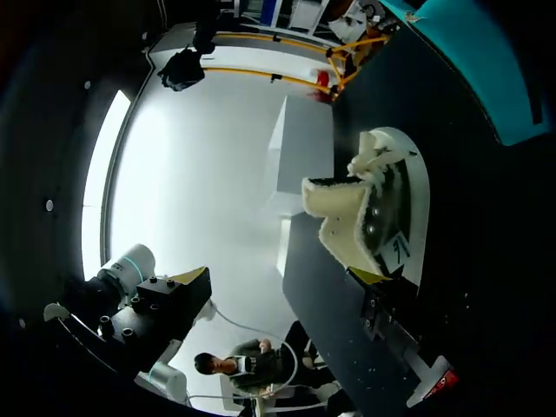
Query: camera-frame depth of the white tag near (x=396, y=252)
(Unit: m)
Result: The depth is 0.155 meters.
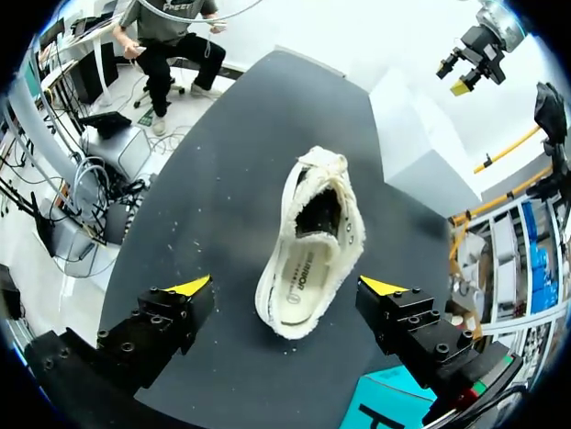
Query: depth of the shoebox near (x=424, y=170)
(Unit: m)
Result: The depth is 0.306 meters.
